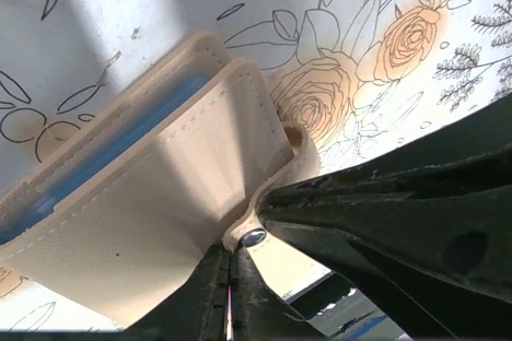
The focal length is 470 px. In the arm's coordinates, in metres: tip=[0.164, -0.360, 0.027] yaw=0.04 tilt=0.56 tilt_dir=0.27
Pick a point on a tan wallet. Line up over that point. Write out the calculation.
Tan wallet: pixel (114, 249)
Going straight down, the gripper lands at: (202, 222)
Offset right in the image ≈ -0.034 m
Offset up in the image ≈ 0.020 m, after correcting for the viewing angle (in raw pixels, the point is below the landing spot)
Image right, in the arm's axes = (cos(yaw), sin(yaw)) = (cos(0.04), sin(0.04)) = (0.999, 0.040)
Image up, in the arm's axes = (-sin(yaw), cos(yaw)) = (-0.040, 0.999)
Move = offset right × image right + offset up × image up = -0.034 × (0.999, 0.040) + 0.020 × (-0.040, 0.999) = (-0.035, 0.019) m
Target = tip + move = (0.164, -0.360) + (-0.035, 0.019) = (0.129, -0.341) m
Length of the move = √((-0.035)² + 0.019²) = 0.040 m
Lined up to begin with (within 0.02 m)? 0.040 ≥ 0.02, so no
